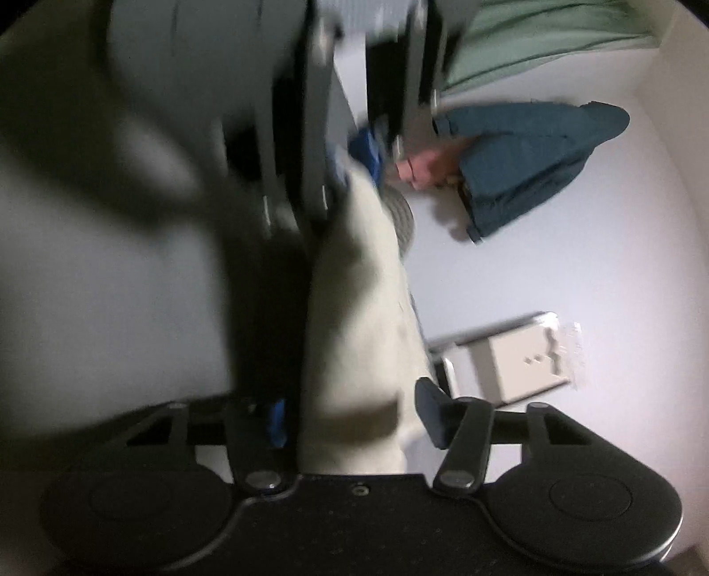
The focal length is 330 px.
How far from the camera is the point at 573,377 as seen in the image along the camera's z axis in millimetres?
1385

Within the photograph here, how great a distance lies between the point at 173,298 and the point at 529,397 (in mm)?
1644

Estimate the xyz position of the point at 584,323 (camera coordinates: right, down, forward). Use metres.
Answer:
(1.111, 0.081, 1.359)

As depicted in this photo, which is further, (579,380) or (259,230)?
(579,380)

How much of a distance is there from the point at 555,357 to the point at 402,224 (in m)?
1.004

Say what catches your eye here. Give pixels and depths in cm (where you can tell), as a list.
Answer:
- garment (359, 310)
- green curtain (532, 49): 87.9 cm

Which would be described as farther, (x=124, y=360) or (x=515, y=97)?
(x=515, y=97)

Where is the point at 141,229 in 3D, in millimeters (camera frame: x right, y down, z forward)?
(-76, -27, 94)

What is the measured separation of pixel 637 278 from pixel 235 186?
1.841 metres

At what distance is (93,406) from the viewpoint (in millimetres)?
64

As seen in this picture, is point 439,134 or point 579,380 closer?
point 439,134

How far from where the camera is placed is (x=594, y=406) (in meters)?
1.345

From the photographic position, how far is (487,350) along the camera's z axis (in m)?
1.481

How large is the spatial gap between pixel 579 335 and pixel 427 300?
0.811 metres

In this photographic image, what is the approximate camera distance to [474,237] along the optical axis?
4.720 feet

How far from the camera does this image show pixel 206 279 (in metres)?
0.120

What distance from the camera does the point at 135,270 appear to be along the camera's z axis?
0.088 m

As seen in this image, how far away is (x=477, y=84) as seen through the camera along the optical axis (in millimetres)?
1041
